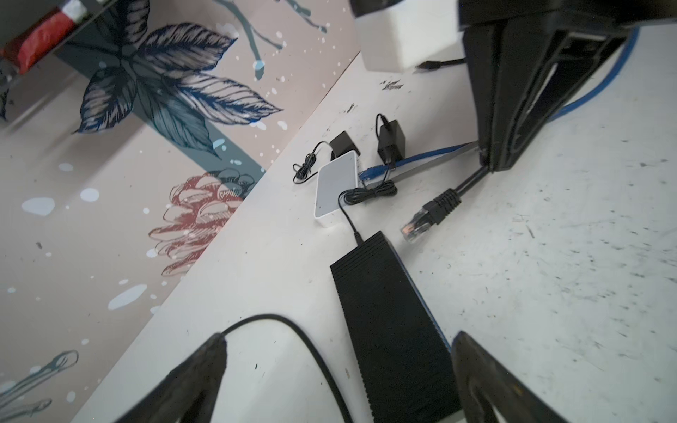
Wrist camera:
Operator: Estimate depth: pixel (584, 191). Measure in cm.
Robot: 18.6 centimeters
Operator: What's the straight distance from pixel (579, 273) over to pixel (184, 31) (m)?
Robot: 0.657 meters
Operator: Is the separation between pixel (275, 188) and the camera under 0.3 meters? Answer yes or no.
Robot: no
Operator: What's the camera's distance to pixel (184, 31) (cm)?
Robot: 46.0 centimeters
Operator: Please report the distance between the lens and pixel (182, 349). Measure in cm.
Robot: 36.0 centimeters
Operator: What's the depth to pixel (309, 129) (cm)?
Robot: 55.4 centimeters
